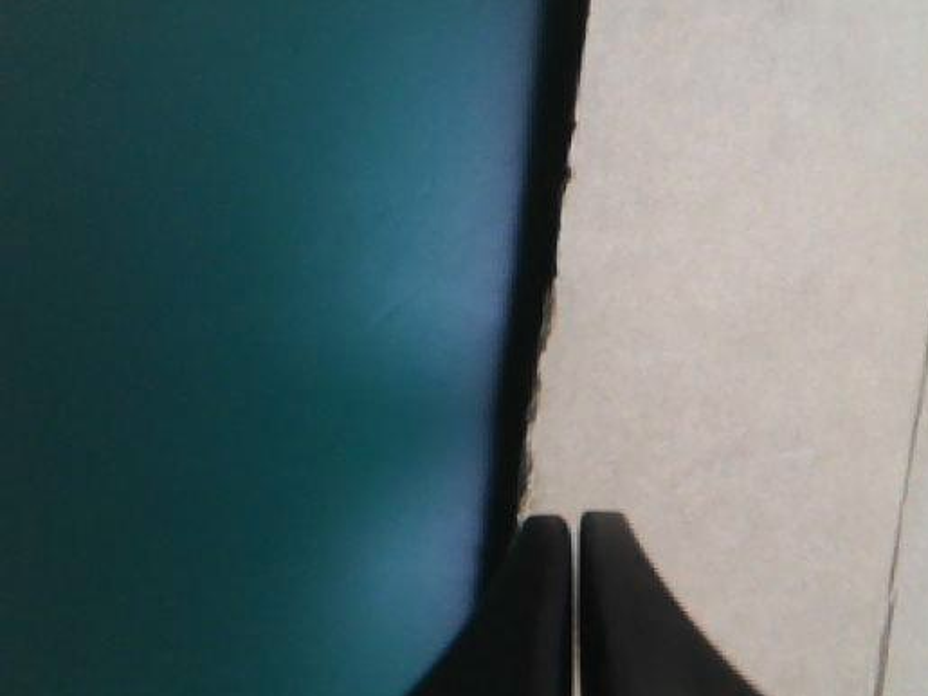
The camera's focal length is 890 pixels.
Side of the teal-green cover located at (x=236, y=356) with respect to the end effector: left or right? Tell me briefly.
Left!

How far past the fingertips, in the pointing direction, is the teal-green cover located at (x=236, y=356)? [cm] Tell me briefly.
About 6 cm, forward only.

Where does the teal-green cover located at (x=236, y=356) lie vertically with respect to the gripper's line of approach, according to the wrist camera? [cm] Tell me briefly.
Target offset 1 cm up.

